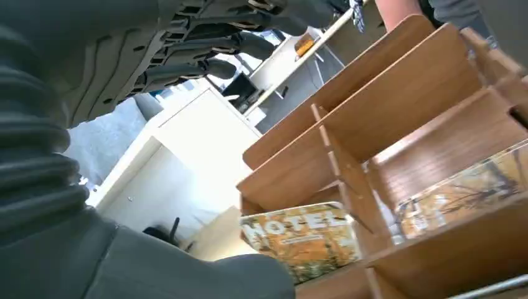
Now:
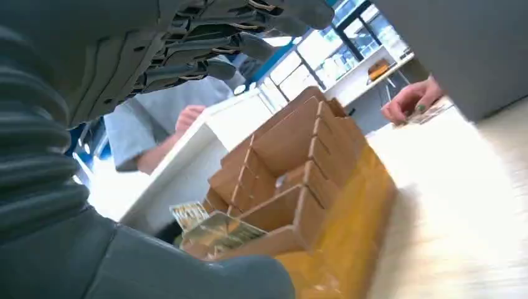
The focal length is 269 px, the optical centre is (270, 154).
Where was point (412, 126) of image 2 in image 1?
hidden
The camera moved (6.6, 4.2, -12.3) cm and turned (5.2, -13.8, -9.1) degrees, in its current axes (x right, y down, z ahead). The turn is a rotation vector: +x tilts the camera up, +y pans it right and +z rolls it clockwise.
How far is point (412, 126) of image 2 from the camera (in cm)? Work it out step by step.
Match in image 1: hidden, so can't triangulate
Depth by eye ≈ 46.3 cm
